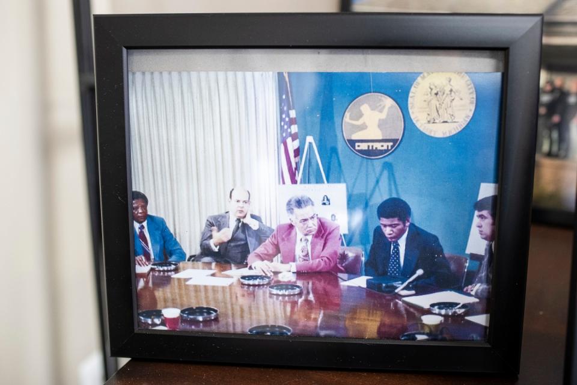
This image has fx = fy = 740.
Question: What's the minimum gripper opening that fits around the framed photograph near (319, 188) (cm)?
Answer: 28.0 cm

